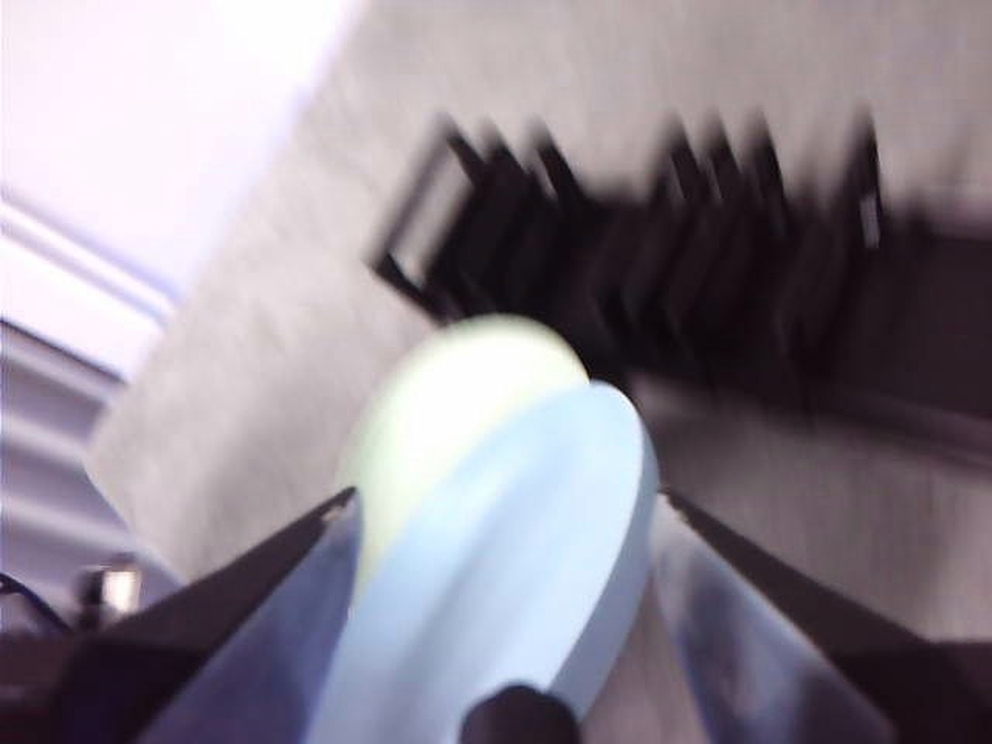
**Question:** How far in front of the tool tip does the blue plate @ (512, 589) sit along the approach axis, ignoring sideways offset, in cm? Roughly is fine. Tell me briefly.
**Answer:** Still 14 centimetres.

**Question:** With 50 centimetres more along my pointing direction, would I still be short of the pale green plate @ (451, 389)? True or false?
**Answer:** false

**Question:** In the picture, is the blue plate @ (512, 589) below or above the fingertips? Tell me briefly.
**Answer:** In the picture, the blue plate @ (512, 589) is below the fingertips.

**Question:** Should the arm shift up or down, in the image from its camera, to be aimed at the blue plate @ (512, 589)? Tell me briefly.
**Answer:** Direction: down.

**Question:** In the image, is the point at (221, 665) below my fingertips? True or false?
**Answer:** True.

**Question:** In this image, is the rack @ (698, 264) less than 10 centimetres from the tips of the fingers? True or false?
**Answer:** false

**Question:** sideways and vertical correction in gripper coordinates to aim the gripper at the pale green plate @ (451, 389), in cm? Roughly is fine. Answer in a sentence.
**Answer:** To center the pale green plate @ (451, 389) on the tool axis, the gripper moves 4 centimetres left and 10 centimetres down.

